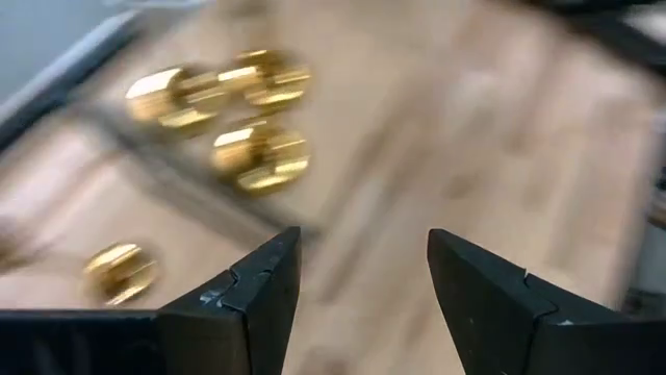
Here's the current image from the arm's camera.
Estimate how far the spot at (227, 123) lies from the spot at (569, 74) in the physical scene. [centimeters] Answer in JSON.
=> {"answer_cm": 60.3}
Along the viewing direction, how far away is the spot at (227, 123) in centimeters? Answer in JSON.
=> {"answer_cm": 27.8}
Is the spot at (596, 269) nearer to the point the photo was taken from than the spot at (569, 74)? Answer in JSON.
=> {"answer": true}
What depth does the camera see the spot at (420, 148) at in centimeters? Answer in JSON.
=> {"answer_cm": 48.0}
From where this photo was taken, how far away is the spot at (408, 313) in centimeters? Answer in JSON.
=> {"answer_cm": 40.7}
